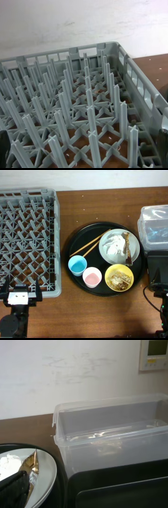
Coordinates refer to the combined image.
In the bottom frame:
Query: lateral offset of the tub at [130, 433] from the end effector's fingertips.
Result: That's 5.3 cm to the right.
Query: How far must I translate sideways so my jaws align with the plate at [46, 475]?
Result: About 11.2 cm to the left.
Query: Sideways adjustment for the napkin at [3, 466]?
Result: 22.1 cm to the left, more or less.
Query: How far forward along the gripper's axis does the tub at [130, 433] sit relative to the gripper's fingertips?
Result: Something like 17.4 cm.
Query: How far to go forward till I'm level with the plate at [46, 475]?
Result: Still 16.3 cm.
